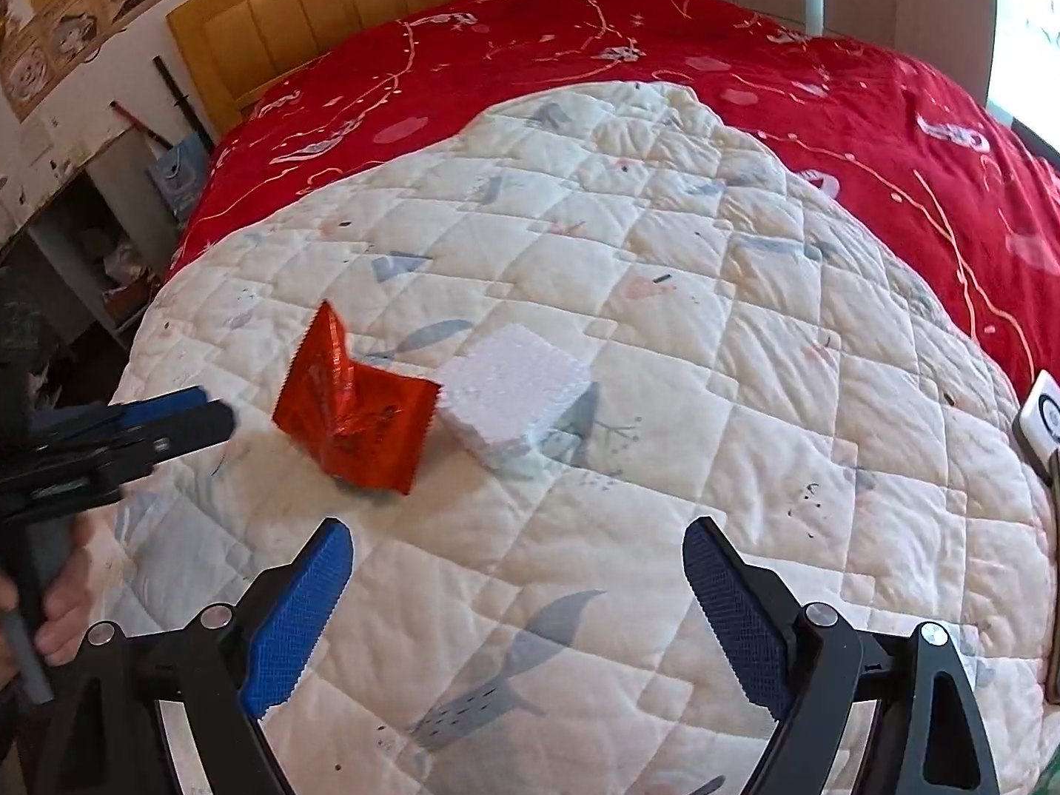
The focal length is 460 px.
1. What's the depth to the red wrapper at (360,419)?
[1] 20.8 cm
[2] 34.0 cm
[1] 20.8 cm
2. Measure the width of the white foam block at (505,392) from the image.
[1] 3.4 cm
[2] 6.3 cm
[2] 6.3 cm
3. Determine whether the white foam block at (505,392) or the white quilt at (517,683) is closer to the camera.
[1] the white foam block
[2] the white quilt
[2] the white quilt
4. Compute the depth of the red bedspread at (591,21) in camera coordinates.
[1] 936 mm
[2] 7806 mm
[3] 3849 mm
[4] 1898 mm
[1] 936 mm
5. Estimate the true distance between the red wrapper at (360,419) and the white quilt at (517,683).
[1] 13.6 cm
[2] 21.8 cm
[1] 13.6 cm
